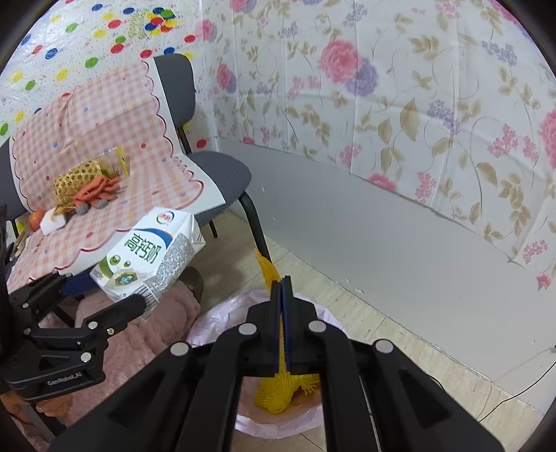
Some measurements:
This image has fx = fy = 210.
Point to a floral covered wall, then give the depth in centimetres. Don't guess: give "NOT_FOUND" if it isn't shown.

(382, 104), 34 centimetres

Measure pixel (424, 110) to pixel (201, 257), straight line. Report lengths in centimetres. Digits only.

91

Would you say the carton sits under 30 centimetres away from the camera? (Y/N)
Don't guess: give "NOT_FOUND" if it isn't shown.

Y

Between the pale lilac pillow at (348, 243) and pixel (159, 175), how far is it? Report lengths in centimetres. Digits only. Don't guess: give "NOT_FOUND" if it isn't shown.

NOT_FOUND

